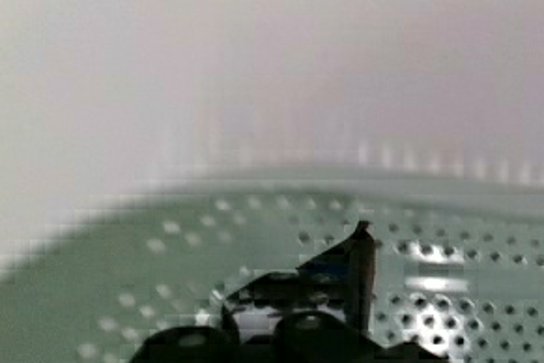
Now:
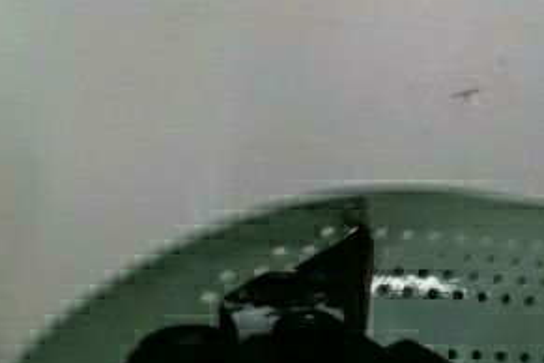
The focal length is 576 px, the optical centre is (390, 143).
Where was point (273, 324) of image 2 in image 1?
on the gripper
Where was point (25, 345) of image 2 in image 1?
out of view
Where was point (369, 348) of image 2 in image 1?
on the gripper
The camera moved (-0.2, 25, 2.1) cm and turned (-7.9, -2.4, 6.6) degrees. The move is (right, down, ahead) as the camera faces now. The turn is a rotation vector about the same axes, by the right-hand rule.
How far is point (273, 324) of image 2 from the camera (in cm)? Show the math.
Match in image 1: it moves with the camera, so can't triangulate
Depth by eye: about 10.6 cm
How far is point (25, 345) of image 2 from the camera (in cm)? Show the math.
Match in image 1: out of view, so can't triangulate
Depth by eye: about 19.9 cm
